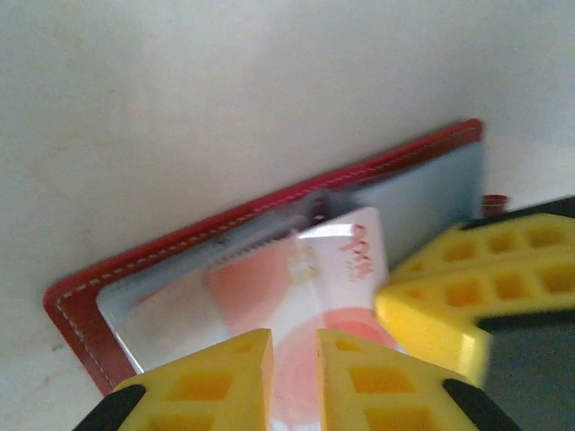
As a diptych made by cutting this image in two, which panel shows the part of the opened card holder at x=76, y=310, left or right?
left
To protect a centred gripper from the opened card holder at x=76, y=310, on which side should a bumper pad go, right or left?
left
